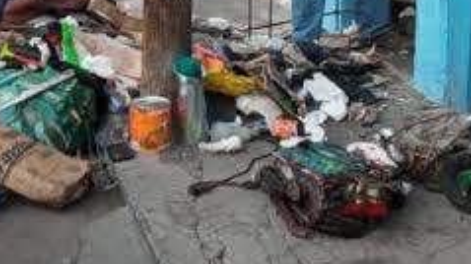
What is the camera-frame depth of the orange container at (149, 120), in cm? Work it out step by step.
Edges: (149, 95), (149, 153)
True span across the line of sight ≈ 25.6 cm
Span in pixels = 153 - 95 = 58 px
Focal length ≈ 1240 px
Depth = focal length * true span / span in pixels = 1240 * 25.6 / 58 = 547.3 cm
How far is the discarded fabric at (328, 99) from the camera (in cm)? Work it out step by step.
Edges: (307, 78), (344, 118)
True span across the line of sight ≈ 26.2 cm
Span in pixels = sqrt((344 - 307)^2 + (118 - 78)^2) = 54 px
Depth = focal length * true span / span in pixels = 1240 * 26.2 / 54 = 601.6 cm
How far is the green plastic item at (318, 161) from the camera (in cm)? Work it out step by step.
Edges: (282, 157), (367, 164)
True span across the line of sight ≈ 32.7 cm
Span in pixels = sqrt((367 - 282)^2 + (164 - 157)^2) = 85 px
Depth = focal length * true span / span in pixels = 1240 * 32.7 / 85 = 477.0 cm
